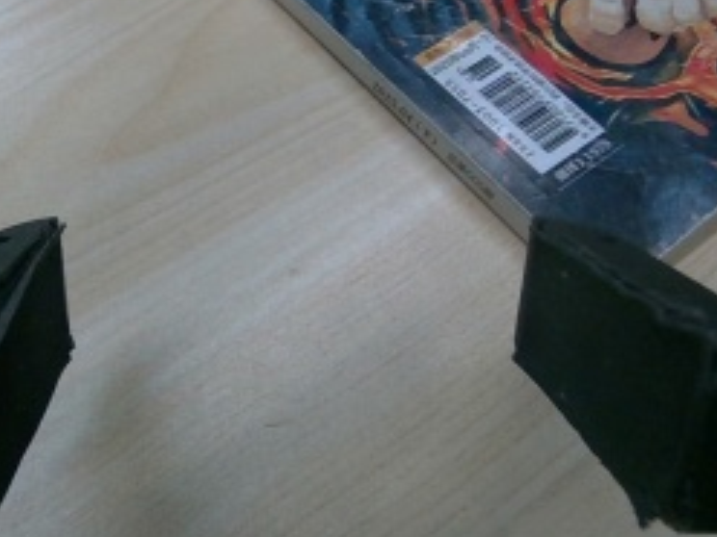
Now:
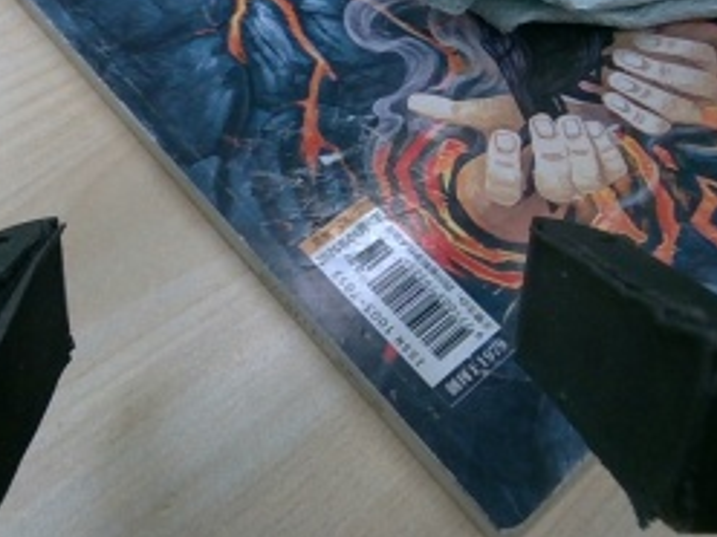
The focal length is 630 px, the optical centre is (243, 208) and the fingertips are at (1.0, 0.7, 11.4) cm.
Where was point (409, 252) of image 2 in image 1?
[517, 66]
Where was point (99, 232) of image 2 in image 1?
[219, 54]
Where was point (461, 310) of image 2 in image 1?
[567, 115]
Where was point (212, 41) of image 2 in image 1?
out of view
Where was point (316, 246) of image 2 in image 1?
[429, 60]
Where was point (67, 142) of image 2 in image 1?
out of view
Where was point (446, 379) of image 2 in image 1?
[555, 168]
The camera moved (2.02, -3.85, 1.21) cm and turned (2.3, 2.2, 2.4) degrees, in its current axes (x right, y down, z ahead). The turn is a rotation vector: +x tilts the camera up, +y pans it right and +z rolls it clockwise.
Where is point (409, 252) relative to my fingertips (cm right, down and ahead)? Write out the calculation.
In image 1: (517, 66)
Lens distortion: small
With the camera's turn undone = (517, 66) rotated by (-2.3, -2.2, -2.4) degrees = (481, 84)
Disparity in y = 84 - 252 = -168 px
Pixels from centre = 84 - 208 = -124 px
Depth = (focal length * move down - pixels from centre * move ahead) / disparity = (630 * (-3.85) - (-124) * 1.21) / (-168) = (-2425.5 - (-150.04)) / (-168) = -2275.46 / (-168) = 13.5 cm
Right of the camera = (x - centre x) * depth / focal length = (409 - 243) * 13.5 / 630 = 3.6 cm
Down from the camera = (y - centre y) * depth / focal length = (252 - 208) * 13.5 / 630 = 0.9 cm
From the fingertips = (right, down, depth) - fingertips = (3.6, 0.9, 13.5) - (1.0, 0.7, 11.4) = (2.6, 0.2, 2.1) cm
Is that point where the fingertips would close? no
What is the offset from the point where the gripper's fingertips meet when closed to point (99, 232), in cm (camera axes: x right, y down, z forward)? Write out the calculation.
In image 1: (219, 54)
Lens distortion: small
With the camera's turn undone = (219, 54) rotated by (-2.3, -2.2, -2.4) degrees = (189, 82)
Disparity in y = 82 - 232 = -150 px
Pixels from centre = 82 - 208 = -126 px
Depth = (focal length * move down - pixels from centre * move ahead) / disparity = (630 * (-3.85) - (-126) * 1.21) / (-150) = (-2425.5 - (-152.46)) / (-150) = -2273.04 / (-150) = 15.2 cm
Right of the camera = (x - centre x) * depth / focal length = (99 - 243) * 15.2 / 630 = -3.5 cm
Down from the camera = (y - centre y) * depth / focal length = (232 - 208) * 15.2 / 630 = 0.6 cm
From the fingertips = (right, down, depth) - fingertips = (-3.5, 0.6, 15.2) - (1.0, 0.7, 11.4) = (-4.5, -0.1, 3.8) cm
Is that point where the fingertips would close? no
